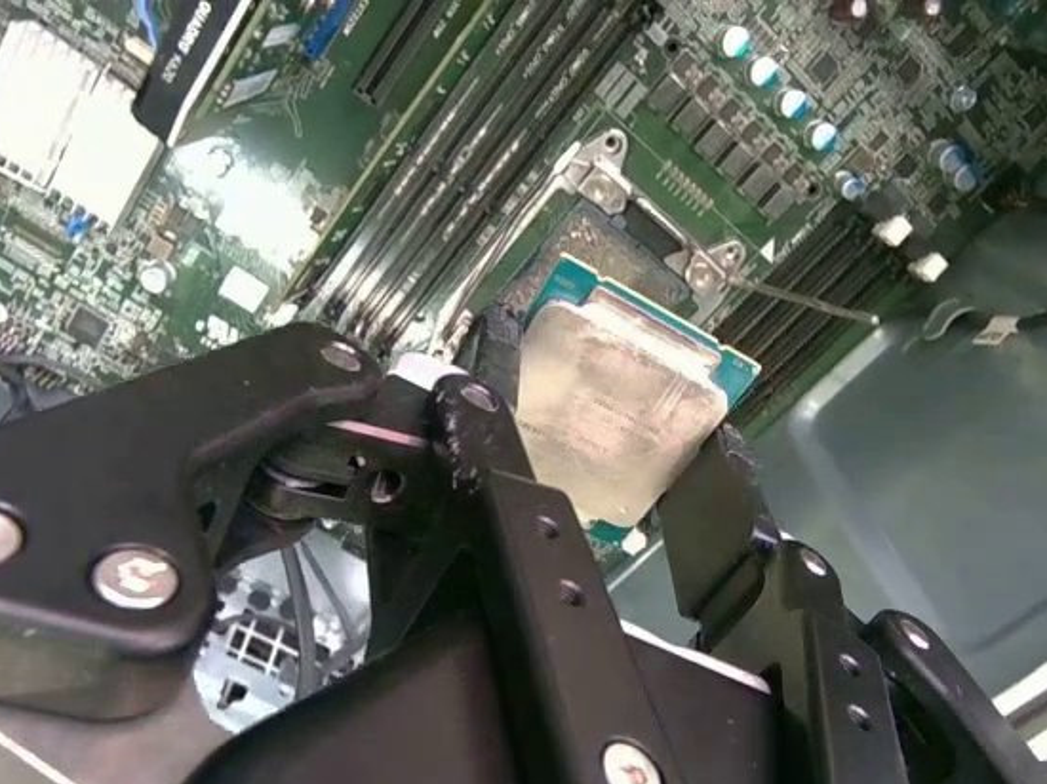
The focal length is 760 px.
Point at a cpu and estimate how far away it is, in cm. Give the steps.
Position in the image: (617, 400)
Endpoints: (520, 351), (690, 457)
Apparent size = √((690 - 520)² + (457 - 351)²) = 200 px
Real size ≈ 4.0 cm
Distance from the camera = focal length · real size / apparent size = 760 · 4.0 / 200 = 15.2 cm
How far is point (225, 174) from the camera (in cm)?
23.7
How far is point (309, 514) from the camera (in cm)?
10.1
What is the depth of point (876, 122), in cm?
24.0
